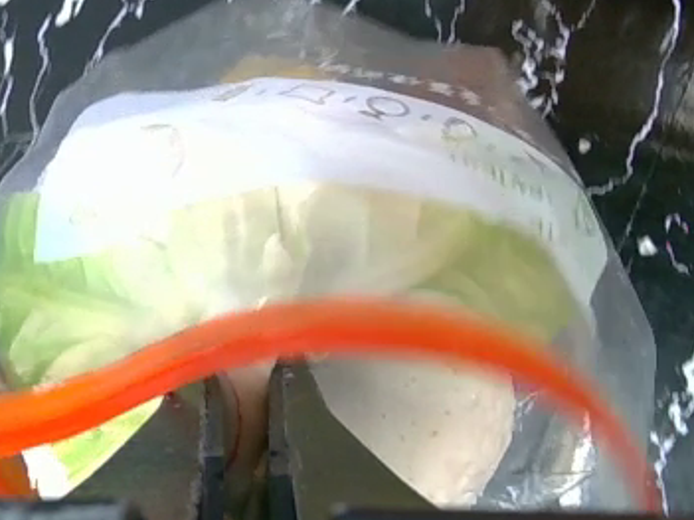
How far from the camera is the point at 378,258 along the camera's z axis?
14.3cm

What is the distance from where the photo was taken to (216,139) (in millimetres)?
151

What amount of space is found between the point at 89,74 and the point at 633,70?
26.0cm

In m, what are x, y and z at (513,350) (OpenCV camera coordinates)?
(0.033, 0.018, 0.161)

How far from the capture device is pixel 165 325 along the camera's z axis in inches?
5.50

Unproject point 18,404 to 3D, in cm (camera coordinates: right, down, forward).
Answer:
(-6.1, 2.7, 13.8)

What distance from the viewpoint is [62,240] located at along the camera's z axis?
0.479 ft

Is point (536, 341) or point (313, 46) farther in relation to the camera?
point (313, 46)

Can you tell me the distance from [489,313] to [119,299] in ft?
0.236

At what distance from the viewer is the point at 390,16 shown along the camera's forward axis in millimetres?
363

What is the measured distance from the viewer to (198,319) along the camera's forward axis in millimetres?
138

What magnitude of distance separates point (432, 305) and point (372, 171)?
2.8cm

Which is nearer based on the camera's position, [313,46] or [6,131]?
[313,46]

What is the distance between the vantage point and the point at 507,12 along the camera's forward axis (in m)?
0.352

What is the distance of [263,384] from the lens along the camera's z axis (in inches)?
5.08

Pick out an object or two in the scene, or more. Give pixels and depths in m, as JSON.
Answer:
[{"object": "cauliflower", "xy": [271, 250], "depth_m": 0.139}]

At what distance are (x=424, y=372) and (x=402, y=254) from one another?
22mm
